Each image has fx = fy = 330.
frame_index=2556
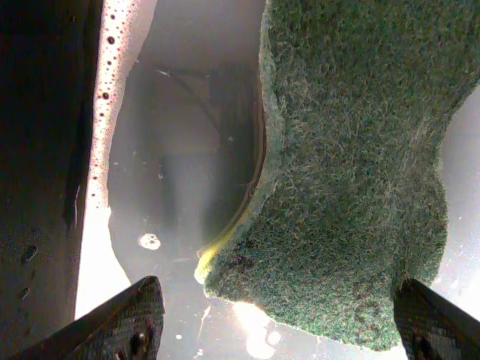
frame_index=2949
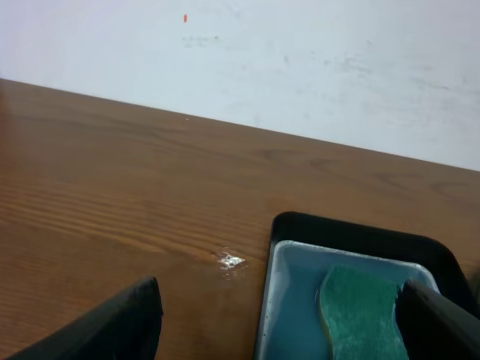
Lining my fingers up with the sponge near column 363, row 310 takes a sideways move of 0.067 meters right.
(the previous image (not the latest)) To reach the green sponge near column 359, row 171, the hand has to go right.
